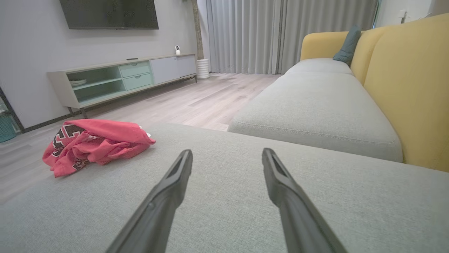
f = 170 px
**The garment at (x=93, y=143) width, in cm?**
About 10.8 cm across.

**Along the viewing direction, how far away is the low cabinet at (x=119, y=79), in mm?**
Its depth is about 2011 mm.

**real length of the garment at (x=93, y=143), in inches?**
I'd guess 9.7 in.

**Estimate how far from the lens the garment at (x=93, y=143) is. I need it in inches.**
Around 14.6 in.

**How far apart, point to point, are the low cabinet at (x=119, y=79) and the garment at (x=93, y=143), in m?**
Approximately 2.033 m.

